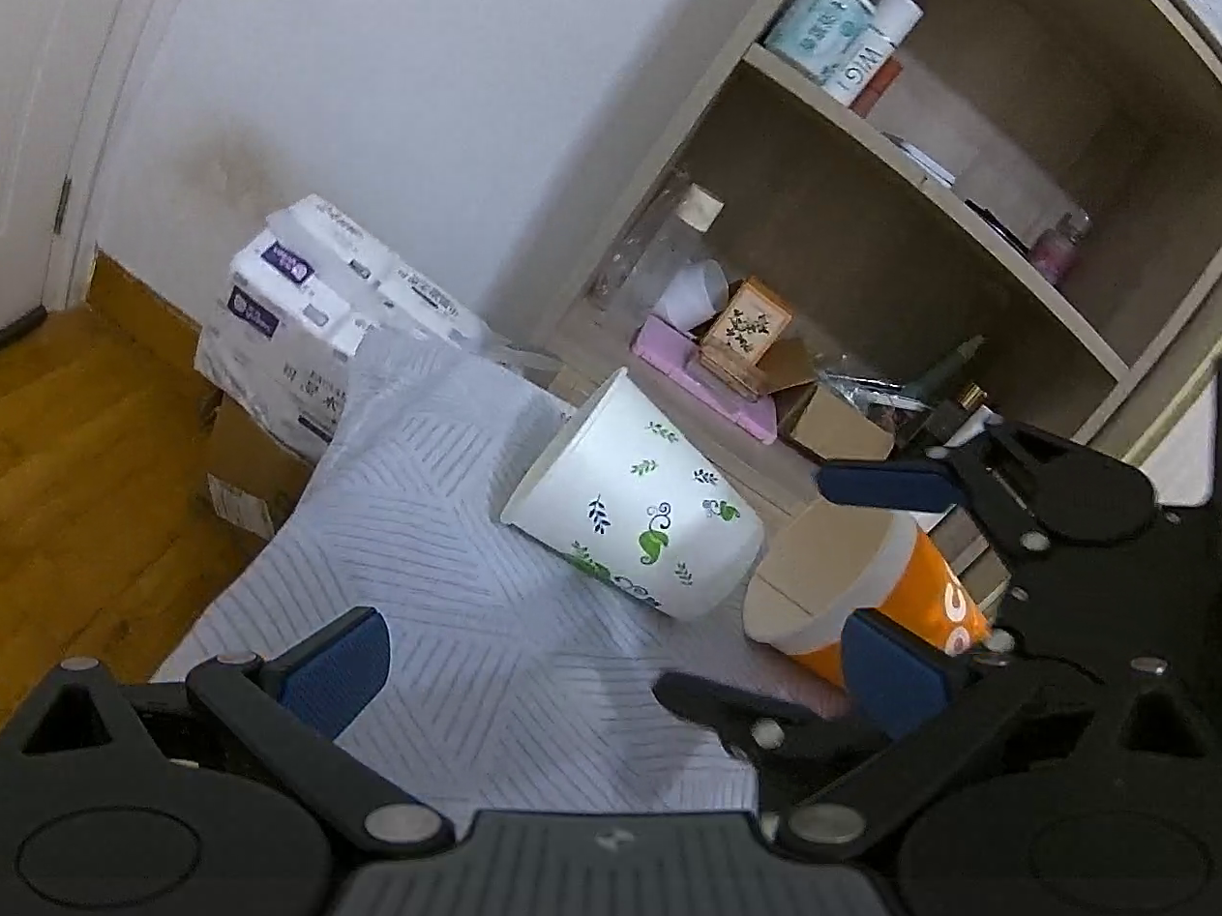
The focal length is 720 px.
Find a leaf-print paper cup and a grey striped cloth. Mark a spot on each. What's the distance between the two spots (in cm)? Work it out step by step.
Leaf-print paper cup: pixel (619, 492), depth ~ 23.9 cm
Grey striped cloth: pixel (517, 697), depth ~ 21.2 cm
Offset in the image plane ~ 7.0 cm
Depth offset = 23.9 - 21.2 = 2.7 cm
Straight-line distance = sqrt(offset in the image plane**2 + depth offset**2) = sqrt(7.0**2 + 2.7**2) = 7.5 cm
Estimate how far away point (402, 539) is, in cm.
23.3
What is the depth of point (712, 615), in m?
0.299
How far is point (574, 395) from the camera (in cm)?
65.1
